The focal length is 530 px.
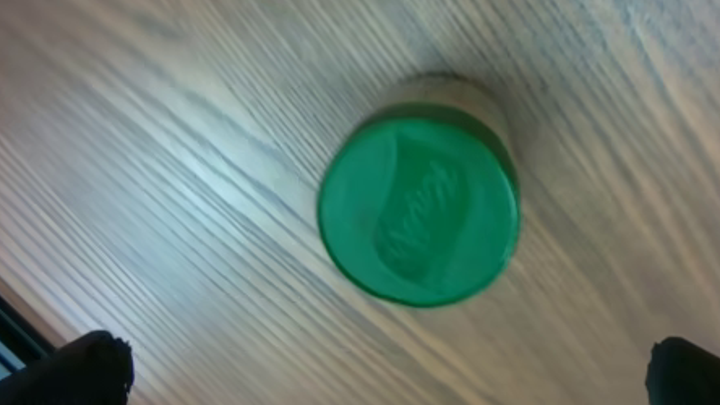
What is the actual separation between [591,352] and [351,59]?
190 millimetres

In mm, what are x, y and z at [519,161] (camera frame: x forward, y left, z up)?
(238, -74, 19)

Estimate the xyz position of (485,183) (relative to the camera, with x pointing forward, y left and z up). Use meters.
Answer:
(0.156, -0.038, 0.006)

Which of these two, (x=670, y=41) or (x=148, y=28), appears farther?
(x=148, y=28)

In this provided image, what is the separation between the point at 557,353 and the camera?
27.0 centimetres

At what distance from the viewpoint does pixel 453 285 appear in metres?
0.17

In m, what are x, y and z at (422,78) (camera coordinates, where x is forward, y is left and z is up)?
(0.232, -0.028, 0.056)

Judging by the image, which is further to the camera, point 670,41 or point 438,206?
point 670,41

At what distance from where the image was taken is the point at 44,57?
0.27 metres

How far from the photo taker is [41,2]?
0.26 m

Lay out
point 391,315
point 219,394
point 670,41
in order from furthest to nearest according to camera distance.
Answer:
point 219,394 > point 391,315 > point 670,41

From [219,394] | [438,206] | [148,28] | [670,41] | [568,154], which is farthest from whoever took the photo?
[219,394]

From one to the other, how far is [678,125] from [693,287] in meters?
0.08

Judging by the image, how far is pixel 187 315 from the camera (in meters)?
0.31

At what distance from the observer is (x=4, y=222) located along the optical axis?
0.32 metres

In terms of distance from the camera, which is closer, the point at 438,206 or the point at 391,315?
the point at 438,206

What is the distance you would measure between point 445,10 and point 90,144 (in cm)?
19.8

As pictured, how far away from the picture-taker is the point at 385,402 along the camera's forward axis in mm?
306

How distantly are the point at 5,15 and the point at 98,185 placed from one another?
0.10 metres

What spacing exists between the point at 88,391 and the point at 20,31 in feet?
0.82

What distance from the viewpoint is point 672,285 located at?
0.24m

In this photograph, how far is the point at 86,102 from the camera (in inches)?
10.96

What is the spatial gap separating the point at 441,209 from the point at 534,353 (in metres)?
0.15
